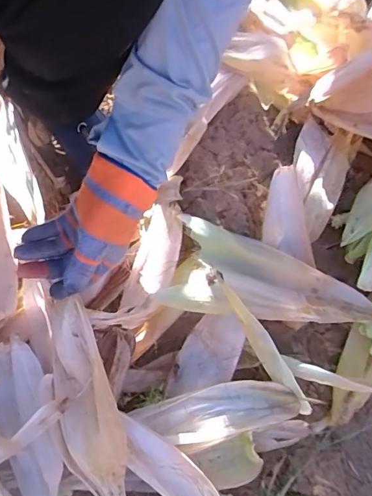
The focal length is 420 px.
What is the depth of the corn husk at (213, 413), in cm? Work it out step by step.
Opposite edges: (150, 429), (290, 391)
Real size: about 16.7 cm
Size in pixels = sqrt((290 - 150)^2 + (429 - 391)^2) = 145 px
Depth = focal length * real size / size in pixels = 420 * 16.7 / 145 = 48.4 cm
